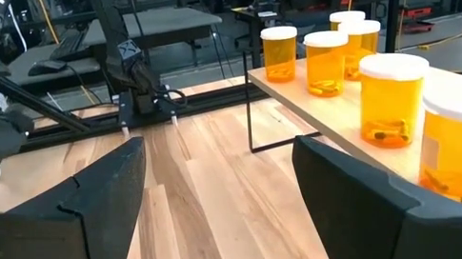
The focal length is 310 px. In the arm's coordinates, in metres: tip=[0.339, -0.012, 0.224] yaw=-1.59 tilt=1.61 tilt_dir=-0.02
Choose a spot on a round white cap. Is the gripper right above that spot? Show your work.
Round white cap: pixel (280, 32)
Going straight down, the gripper lands: below the picture
Offset right in the picture ~ 0.098 m
Offset up in the picture ~ 0.307 m
Picture right, in the arm's axes = (cos(yaw), sin(yaw)) = (cos(-1.59), sin(-1.59)) = (-0.019, -1.000)
Picture up, in the arm's axes = (-sin(yaw), cos(yaw)) = (1.000, -0.019)
Move = offset right * picture right + offset up * picture up = 0.098 * (-0.019, -1.000) + 0.307 * (1.000, -0.019) = (0.305, -0.104) m
New position = tip + move = (0.339, -0.012) + (0.305, -0.104) = (0.644, -0.116) m
Length of the move = sqrt(0.305**2 + (-0.104)**2) = 0.322 m
Lined up (within 0.02 m)? 0.322 >= 0.02, so no
